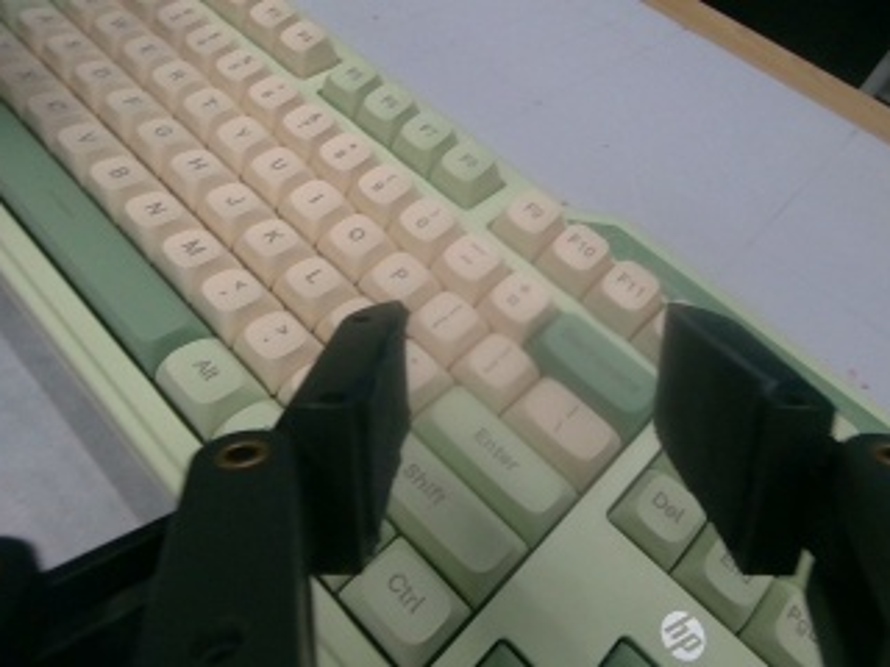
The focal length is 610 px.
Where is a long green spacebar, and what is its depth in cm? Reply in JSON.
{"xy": [154, 323], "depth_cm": 15.0}
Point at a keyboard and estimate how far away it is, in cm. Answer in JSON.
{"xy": [207, 187], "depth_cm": 18.1}
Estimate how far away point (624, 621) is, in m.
0.133
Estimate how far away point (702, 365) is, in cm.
9.0
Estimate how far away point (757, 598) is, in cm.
13.5
